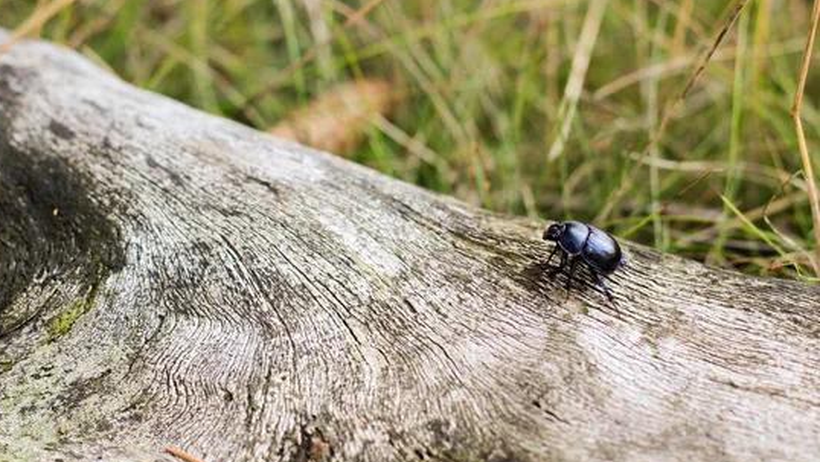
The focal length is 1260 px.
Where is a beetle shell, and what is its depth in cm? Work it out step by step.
Pixel: (586, 250)
Edges: (549, 226), (615, 270)
Apparent span = √((615 − 549)² + (270 − 226)²) = 79 px
True span ≈ 1.6 cm
Distance = focal length × true span ÷ apparent span = 1260 × 1.6 ÷ 79 = 25.5 cm
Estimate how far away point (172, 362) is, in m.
0.25
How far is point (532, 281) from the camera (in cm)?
25.4
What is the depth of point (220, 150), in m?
0.29
